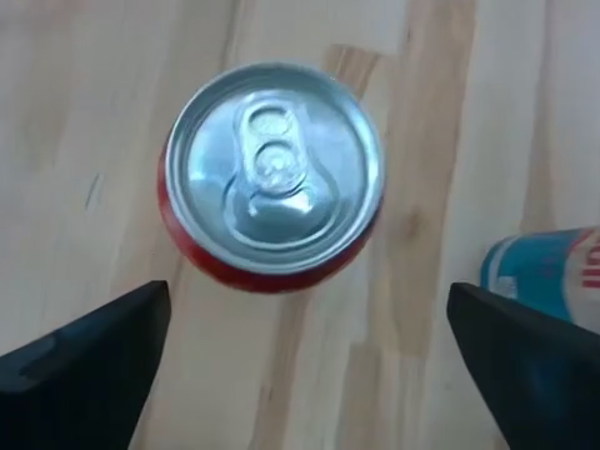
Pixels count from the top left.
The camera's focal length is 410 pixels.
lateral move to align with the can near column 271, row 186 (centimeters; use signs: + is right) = -1
